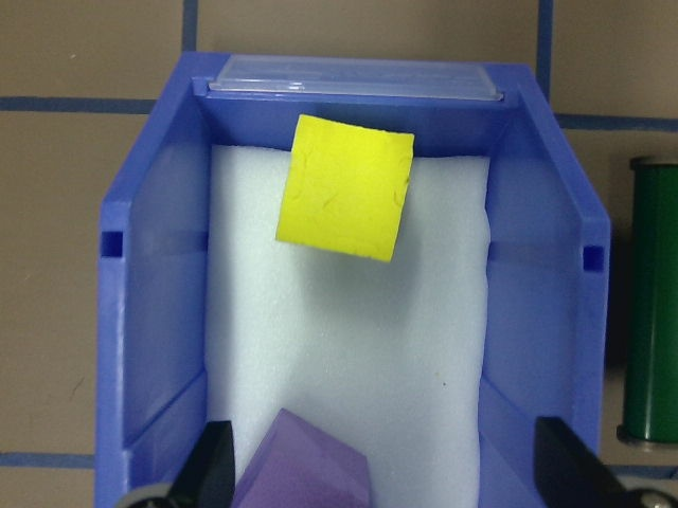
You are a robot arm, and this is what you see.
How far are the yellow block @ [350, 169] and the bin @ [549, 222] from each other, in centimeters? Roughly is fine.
9 centimeters

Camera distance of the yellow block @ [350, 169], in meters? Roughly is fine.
0.24 meters

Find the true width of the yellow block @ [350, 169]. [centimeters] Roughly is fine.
6 centimeters

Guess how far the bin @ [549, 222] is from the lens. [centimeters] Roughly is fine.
22 centimeters

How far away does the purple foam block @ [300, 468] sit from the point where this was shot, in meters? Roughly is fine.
0.24 meters

